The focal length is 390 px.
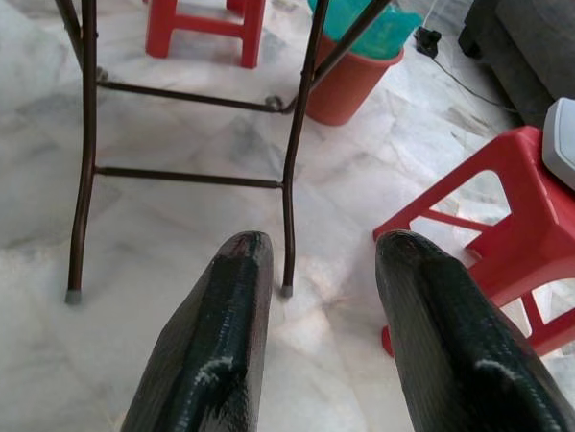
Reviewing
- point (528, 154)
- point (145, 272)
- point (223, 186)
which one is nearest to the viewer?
point (528, 154)

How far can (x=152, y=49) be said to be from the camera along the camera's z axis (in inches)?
44.46

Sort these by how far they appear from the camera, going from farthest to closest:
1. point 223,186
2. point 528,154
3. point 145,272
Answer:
point 223,186
point 145,272
point 528,154

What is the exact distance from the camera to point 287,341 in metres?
0.79

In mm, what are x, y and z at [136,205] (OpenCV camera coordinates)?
(-331, -22, 854)

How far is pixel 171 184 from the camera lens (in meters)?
0.90

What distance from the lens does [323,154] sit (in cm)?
111.0

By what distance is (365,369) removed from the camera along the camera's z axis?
31.82 inches

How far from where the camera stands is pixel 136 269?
2.586 ft

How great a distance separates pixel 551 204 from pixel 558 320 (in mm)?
329

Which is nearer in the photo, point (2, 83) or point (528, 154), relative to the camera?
point (528, 154)

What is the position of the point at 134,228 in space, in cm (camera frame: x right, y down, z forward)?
(-32.6, 2.6, 83.0)

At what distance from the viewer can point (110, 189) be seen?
0.86 meters

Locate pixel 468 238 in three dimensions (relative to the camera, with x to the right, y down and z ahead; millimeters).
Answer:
(522, 65, 1103)

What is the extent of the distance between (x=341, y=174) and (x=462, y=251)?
1.309 ft

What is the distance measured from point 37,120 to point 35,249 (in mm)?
326

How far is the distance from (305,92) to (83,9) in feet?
1.24

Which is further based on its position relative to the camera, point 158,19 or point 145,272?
point 158,19

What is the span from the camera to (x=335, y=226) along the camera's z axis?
3.222 ft

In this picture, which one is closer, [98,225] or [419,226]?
[98,225]

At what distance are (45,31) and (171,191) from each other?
0.60m

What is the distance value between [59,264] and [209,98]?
1.536 feet

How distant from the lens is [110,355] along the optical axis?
0.69 metres
